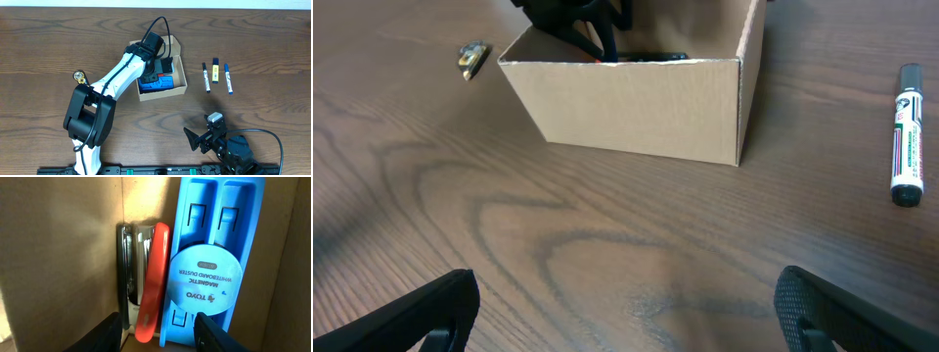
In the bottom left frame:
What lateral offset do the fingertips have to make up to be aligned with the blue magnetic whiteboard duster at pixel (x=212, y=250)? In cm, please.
Roughly 3.7 cm right for the blue magnetic whiteboard duster at pixel (x=212, y=250).
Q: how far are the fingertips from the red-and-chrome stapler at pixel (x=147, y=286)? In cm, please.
3.4 cm in a straight line.
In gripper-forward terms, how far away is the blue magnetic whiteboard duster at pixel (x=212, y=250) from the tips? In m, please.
0.025 m along the approach axis.
